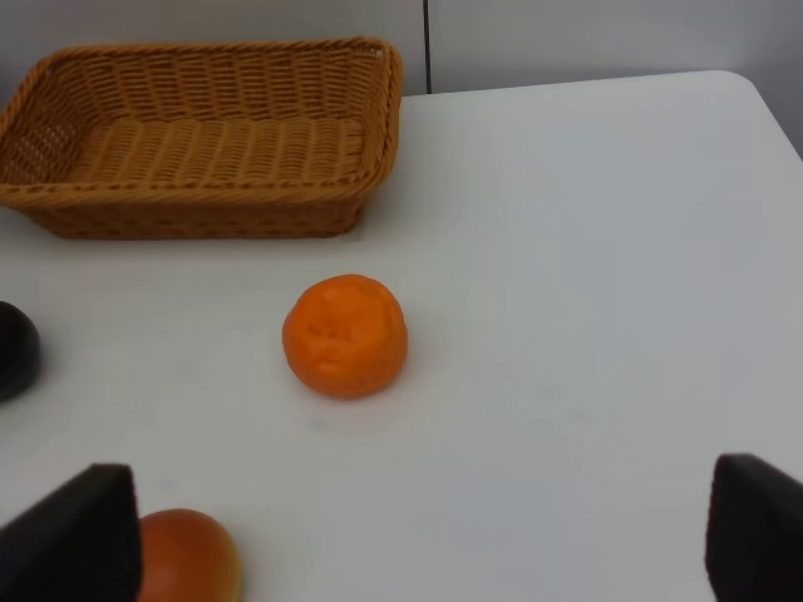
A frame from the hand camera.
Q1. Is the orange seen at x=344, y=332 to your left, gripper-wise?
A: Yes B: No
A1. A

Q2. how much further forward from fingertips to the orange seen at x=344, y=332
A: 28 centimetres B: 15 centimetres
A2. A

